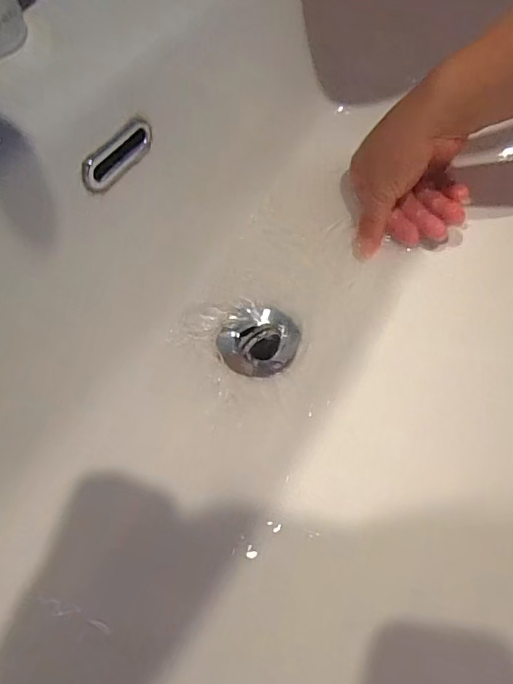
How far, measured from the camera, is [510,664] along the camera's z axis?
0.580ft

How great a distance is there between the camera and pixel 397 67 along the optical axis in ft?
1.753

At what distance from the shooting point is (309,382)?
1.075 ft

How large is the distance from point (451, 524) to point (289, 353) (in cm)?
15.3

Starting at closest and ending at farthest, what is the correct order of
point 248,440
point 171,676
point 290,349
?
point 171,676, point 248,440, point 290,349

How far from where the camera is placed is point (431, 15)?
0.471 m

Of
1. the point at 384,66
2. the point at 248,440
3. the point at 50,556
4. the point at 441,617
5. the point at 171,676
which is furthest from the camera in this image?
the point at 384,66

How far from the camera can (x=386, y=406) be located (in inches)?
11.83

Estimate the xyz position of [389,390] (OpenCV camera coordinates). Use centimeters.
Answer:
(8.5, 3.1, 30.7)

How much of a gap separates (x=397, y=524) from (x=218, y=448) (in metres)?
0.116

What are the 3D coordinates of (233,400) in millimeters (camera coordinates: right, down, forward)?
(-15, 39, 322)

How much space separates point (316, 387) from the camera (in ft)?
1.067

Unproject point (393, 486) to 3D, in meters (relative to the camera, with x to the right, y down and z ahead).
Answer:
(0.074, 0.078, 0.262)

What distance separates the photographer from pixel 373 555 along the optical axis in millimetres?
245

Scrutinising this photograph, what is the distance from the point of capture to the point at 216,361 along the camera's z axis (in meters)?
0.338

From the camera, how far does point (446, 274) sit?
353 mm

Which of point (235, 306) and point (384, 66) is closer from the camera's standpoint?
point (235, 306)

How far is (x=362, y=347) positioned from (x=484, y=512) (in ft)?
0.449

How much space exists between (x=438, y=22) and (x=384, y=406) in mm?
409

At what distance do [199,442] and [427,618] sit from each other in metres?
0.158

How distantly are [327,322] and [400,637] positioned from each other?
201 mm

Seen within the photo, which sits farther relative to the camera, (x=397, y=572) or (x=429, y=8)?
(x=429, y=8)

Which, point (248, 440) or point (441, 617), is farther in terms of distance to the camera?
point (248, 440)
